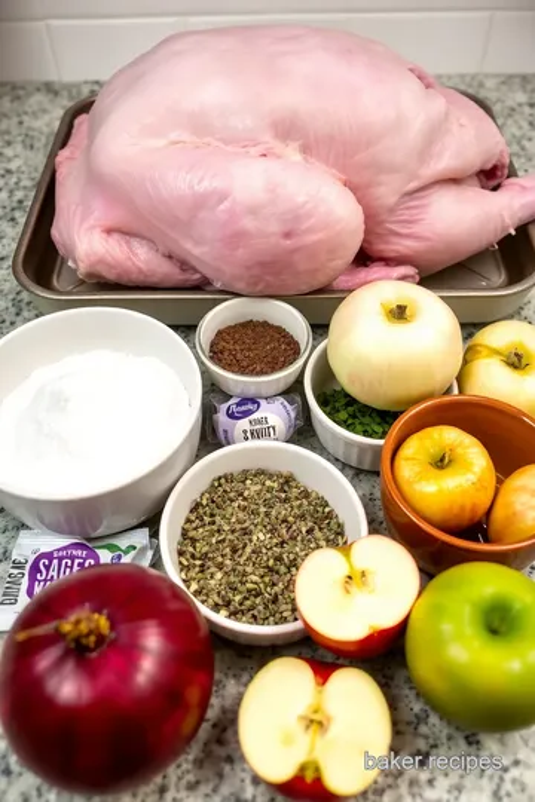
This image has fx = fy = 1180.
need width of the white onion at (x=394, y=345)
Report lengths in inches. ~3.1 inches
Compute the depth of the whole yellow apple at (x=446, y=477) in camera coordinates. Report lengths in inches. ~25.7 inches
Give me the width of the white bowl at (x=268, y=462), please. Report lengths in inches. ~4.4 inches
Can you estimate how wide the small bowl of dried herbs at (x=254, y=535) actually is (inches)? ~4.6 inches
Tell me if the whole yellow apple at (x=446, y=477) is wider than 1 inch. yes
